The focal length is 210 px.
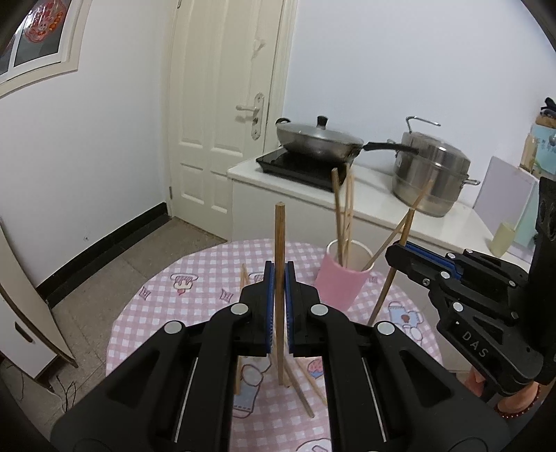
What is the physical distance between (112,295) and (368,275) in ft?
4.450

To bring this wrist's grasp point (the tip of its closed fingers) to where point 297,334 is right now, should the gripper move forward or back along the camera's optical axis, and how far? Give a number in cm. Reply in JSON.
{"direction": "back", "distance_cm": 6.2}

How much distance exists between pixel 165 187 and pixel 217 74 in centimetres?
100.2

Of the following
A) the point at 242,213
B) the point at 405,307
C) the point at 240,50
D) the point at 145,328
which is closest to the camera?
the point at 145,328

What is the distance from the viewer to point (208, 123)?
1.182 m

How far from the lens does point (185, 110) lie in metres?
1.202

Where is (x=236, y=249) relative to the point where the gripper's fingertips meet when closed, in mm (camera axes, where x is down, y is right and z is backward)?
(40, -94, -326)

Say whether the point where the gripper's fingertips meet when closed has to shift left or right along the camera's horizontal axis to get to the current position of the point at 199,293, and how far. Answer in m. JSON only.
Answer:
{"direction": "left", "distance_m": 0.141}

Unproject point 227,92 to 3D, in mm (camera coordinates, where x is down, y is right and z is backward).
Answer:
(-685, -295, -1041)

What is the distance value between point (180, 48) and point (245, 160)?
942mm

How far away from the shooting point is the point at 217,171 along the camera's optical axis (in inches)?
51.72

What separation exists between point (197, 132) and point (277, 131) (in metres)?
0.789

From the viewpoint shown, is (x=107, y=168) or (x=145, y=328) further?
(x=107, y=168)

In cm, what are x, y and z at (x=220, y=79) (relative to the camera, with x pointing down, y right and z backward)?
(-76.6, -33.7, -101.7)

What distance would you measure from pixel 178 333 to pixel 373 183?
0.806 metres

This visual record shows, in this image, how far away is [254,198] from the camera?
2.152 feet

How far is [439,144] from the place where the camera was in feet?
1.664

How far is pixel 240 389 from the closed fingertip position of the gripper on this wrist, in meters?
0.217

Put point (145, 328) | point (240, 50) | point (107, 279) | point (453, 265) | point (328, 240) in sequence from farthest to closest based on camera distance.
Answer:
point (107, 279) → point (240, 50) → point (328, 240) → point (145, 328) → point (453, 265)

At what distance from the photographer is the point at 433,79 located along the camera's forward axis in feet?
2.023

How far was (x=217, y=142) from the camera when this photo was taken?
1.217 meters

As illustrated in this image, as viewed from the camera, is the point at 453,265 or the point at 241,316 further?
the point at 453,265

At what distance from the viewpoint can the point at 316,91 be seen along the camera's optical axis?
872 mm

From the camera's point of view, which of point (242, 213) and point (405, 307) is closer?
point (405, 307)

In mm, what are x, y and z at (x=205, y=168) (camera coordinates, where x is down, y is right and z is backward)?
(-304, -491, -1345)

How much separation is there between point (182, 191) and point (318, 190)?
49.62 inches

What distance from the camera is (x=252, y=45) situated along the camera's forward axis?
0.858 metres
